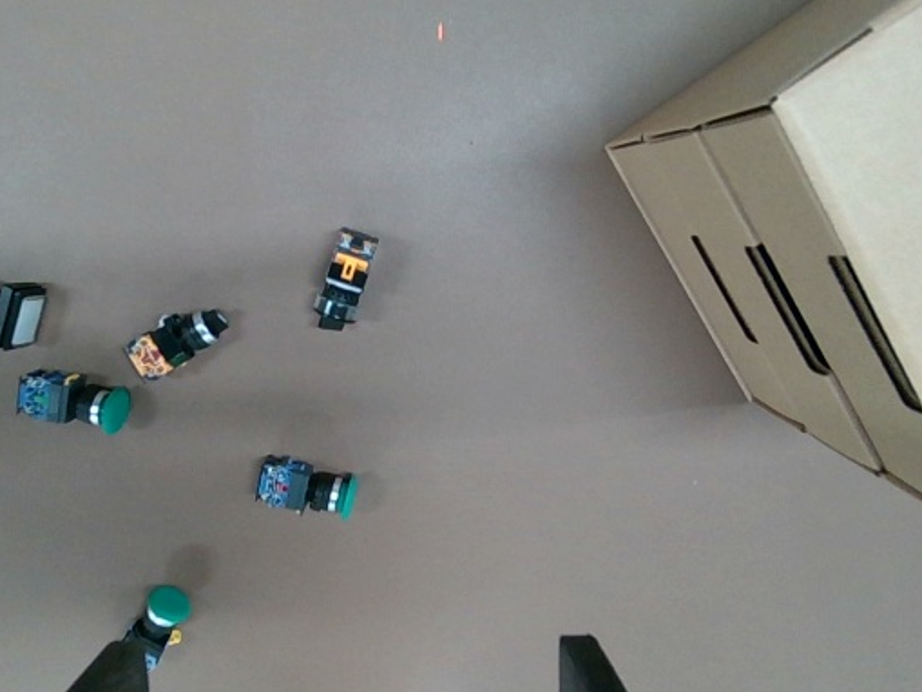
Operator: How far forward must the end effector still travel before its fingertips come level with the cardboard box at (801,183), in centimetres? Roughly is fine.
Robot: 15
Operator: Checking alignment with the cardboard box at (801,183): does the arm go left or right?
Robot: right
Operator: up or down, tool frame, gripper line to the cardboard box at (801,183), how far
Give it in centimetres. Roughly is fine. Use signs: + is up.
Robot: +13
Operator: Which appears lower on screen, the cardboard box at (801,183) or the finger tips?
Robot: the finger tips
